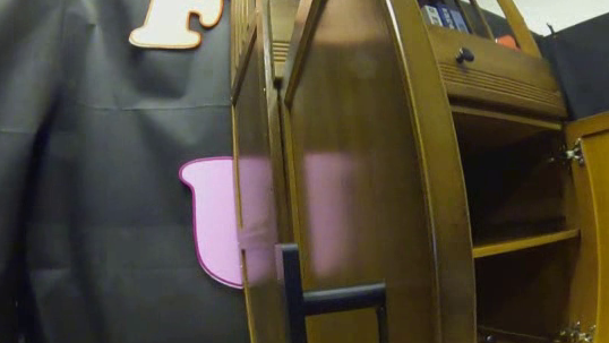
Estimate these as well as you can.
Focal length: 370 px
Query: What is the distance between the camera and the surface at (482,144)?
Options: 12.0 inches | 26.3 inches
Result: 26.3 inches
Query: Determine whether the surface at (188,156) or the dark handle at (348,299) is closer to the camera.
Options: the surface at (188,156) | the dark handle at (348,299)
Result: the dark handle at (348,299)
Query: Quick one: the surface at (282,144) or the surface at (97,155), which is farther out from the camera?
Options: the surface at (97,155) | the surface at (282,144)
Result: the surface at (97,155)
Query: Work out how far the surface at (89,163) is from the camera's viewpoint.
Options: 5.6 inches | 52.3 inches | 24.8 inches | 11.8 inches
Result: 24.8 inches
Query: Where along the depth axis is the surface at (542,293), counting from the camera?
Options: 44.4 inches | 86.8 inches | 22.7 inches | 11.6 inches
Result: 22.7 inches
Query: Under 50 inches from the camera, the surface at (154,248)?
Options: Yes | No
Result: Yes
